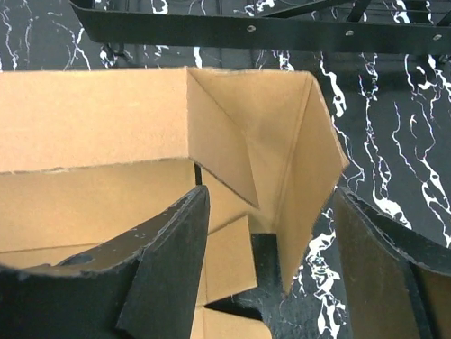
- which way to nudge the arm for the box at [94, 151], left or right
- Left
- what is distance of the box at [94, 151] to the camera
- 15 centimeters
